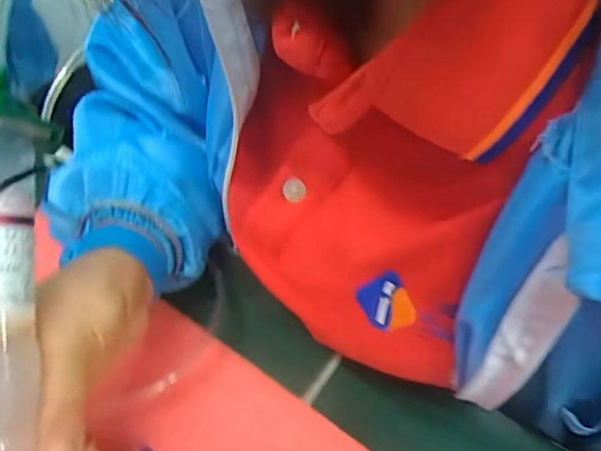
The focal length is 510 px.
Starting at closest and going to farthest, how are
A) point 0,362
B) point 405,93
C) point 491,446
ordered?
point 405,93 → point 0,362 → point 491,446

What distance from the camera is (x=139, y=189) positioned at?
31.4 cm

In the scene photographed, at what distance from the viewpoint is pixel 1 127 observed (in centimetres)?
21.9

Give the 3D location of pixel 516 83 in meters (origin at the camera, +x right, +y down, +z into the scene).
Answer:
(0.064, -0.041, 0.150)

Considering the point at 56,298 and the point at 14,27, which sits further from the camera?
the point at 14,27

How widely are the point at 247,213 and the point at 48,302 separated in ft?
0.346

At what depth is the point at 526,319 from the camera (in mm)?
166

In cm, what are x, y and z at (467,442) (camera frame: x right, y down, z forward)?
(9.8, 12.7, 28.4)

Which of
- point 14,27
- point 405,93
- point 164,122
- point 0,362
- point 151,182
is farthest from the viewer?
point 14,27

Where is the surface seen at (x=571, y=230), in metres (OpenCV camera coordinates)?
(0.076, 0.002, 0.140)

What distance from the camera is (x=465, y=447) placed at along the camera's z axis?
0.283m

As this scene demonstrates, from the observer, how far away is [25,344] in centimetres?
22.4

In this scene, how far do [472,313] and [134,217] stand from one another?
0.201m

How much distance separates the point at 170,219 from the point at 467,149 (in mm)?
198

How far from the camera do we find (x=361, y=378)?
0.307 meters

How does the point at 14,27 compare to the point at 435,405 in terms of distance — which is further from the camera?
the point at 14,27

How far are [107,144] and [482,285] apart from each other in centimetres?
27.6

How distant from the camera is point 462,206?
18.1cm

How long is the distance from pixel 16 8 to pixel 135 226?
0.783 metres

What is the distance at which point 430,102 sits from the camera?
0.161m

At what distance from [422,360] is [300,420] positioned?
8.9 cm

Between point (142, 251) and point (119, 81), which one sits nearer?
point (142, 251)

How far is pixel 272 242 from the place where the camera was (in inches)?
10.78
